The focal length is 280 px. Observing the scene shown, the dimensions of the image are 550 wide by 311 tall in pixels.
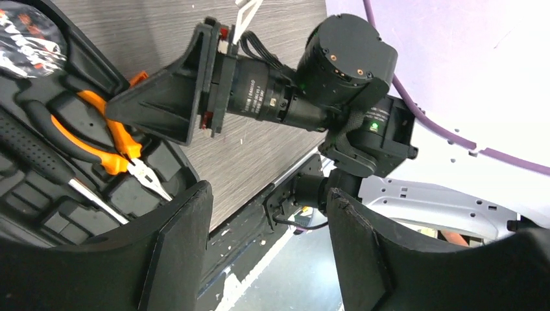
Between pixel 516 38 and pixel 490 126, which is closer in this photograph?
pixel 516 38

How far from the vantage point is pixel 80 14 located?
0.26 m

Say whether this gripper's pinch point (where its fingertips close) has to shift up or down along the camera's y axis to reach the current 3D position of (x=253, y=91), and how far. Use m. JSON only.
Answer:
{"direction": "up", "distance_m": 0.076}

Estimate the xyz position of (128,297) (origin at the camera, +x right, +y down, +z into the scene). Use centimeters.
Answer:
(-3.4, 3.3, 6.4)

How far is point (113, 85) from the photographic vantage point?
0.27 meters

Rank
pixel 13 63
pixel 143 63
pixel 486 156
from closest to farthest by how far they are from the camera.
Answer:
1. pixel 13 63
2. pixel 486 156
3. pixel 143 63

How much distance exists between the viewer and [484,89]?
56.4 cm

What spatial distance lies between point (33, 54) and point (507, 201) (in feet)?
1.44

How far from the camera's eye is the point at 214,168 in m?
0.40

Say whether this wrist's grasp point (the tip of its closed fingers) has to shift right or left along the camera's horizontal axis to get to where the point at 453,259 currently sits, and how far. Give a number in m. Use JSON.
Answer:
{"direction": "right", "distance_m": 0.033}

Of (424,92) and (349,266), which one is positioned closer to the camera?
(349,266)

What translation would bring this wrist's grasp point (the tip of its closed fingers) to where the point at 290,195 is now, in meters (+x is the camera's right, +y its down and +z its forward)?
(0.032, 0.057, 0.389)

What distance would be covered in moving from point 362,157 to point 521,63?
47.3 cm

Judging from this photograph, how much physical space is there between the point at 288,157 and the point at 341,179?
0.12 m

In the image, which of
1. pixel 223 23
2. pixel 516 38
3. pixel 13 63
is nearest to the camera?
pixel 13 63

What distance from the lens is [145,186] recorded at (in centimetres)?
29.4

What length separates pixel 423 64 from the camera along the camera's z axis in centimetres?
60.6

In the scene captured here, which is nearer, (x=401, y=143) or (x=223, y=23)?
(x=401, y=143)

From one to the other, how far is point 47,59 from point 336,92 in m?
0.23

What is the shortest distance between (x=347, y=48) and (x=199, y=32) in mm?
109

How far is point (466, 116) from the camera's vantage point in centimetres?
60.4

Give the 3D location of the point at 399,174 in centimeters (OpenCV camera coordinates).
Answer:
(13.6, 2.1, 30.7)

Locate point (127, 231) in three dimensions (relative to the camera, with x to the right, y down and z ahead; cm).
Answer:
(-4.3, 2.2, 8.0)

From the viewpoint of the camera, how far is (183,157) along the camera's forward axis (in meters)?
0.32

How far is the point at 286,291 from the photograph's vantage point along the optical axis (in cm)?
56.6

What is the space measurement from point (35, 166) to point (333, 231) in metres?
0.24

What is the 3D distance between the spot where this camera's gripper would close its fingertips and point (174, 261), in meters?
0.07
